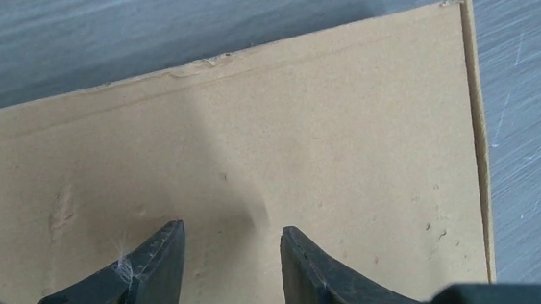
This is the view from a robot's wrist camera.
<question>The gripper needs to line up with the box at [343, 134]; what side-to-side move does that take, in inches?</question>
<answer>right 2.1 inches</answer>
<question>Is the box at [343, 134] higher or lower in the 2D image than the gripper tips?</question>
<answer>higher</answer>
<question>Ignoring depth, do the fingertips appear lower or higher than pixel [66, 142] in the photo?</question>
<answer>lower</answer>
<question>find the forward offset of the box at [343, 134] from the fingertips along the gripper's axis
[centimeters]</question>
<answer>4.8 centimeters</answer>
